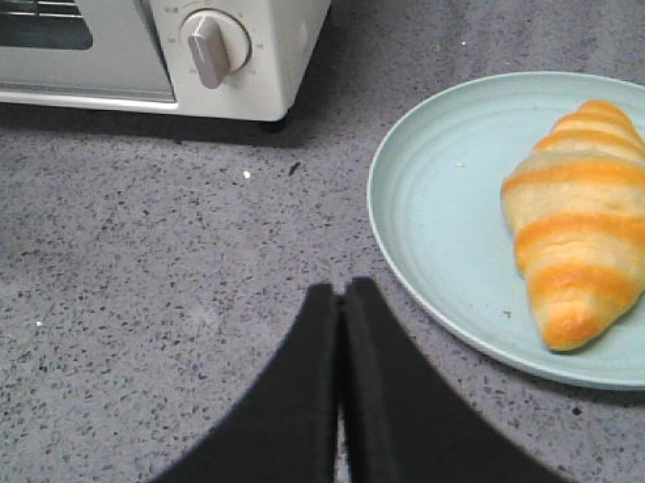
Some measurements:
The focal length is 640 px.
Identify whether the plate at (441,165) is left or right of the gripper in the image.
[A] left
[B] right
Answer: B
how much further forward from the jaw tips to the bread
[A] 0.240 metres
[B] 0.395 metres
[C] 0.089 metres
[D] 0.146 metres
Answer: D
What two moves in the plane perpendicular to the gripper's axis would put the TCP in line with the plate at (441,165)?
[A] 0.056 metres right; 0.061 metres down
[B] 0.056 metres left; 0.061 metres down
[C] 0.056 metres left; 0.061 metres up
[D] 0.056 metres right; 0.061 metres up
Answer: A
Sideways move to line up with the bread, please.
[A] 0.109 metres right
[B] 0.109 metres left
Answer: A
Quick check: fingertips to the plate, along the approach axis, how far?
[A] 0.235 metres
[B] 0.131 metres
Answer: A
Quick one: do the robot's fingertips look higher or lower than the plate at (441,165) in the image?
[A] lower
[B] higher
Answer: A
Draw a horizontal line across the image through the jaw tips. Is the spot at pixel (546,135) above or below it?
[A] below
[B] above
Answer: B
